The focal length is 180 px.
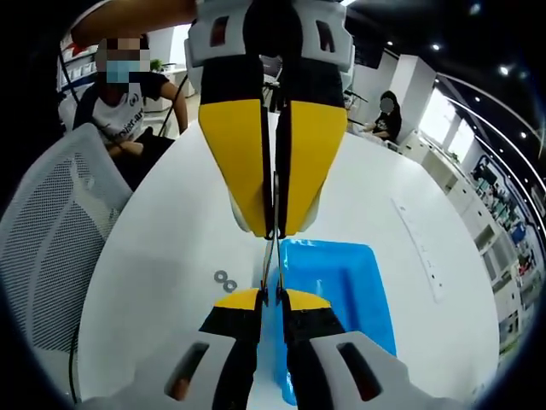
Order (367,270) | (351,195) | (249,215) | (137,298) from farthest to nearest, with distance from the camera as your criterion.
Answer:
(351,195) > (367,270) > (137,298) > (249,215)

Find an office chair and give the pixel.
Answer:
(60,231)

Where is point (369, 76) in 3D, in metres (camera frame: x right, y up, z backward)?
(2.185, 3.049, -2.913)

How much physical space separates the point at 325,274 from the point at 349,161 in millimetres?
388

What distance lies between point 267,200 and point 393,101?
240.0 cm

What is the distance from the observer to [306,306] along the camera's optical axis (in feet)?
0.266

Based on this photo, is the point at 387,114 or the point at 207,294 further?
the point at 387,114

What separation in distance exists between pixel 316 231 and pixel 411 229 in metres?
0.271

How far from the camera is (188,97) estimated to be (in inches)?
124.00

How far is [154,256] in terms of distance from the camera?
18.7cm

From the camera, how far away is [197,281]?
0.602 feet

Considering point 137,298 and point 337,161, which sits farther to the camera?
point 337,161

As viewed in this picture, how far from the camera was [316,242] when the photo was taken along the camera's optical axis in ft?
0.638

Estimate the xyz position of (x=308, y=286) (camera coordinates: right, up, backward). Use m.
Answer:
(0.041, -0.097, -0.207)

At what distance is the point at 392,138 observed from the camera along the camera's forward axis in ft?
5.800

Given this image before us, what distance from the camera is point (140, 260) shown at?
17.6 cm

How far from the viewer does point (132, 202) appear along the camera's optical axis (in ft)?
0.758

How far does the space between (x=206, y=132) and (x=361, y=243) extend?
298 millimetres
